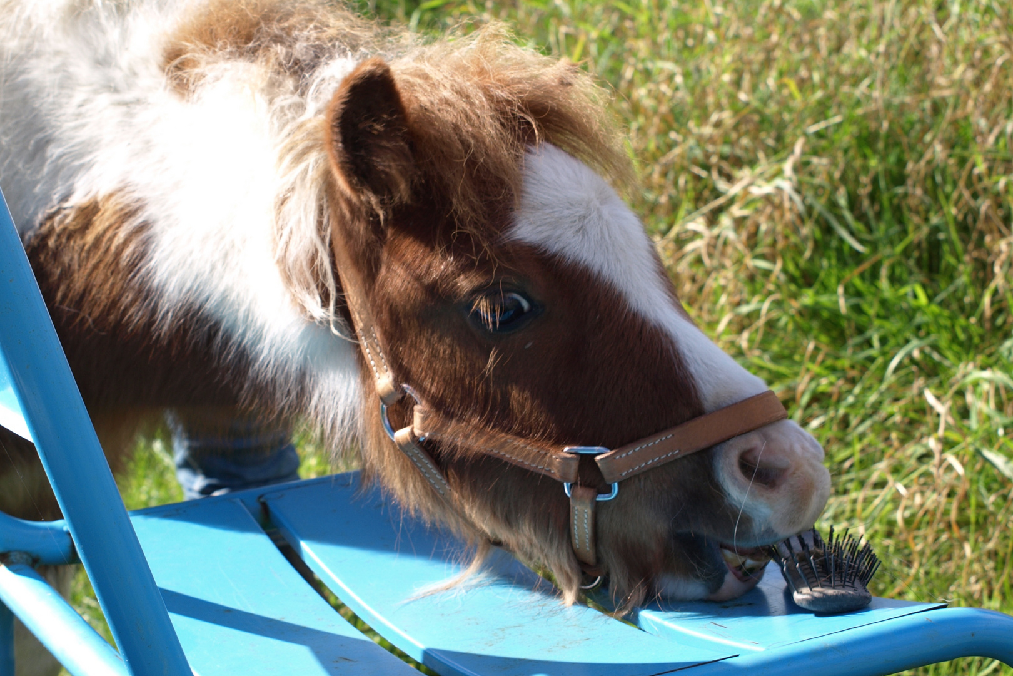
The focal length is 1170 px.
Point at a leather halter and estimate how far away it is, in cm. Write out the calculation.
Location: (537, 451)
Edges: (376, 387), (783, 417)
Apparent span = √((783 − 376)² + (417 − 387)²) = 408 px
Real span ≈ 26.4 cm
Distance from the camera = focal length × real span / apparent span = 1170 × 26.4 / 408 = 75.7 cm
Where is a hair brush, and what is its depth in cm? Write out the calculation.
Location: (826, 571)
Edges: (770, 553), (868, 583)
Apparent span = √((868 − 770)² + (583 − 553)²) = 102 px
Real span ≈ 6.5 cm
Distance from the camera = focal length × real span / apparent span = 1170 × 6.5 / 102 = 74.6 cm
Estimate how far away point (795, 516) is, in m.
0.71
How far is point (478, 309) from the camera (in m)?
0.75
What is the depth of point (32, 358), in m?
0.58
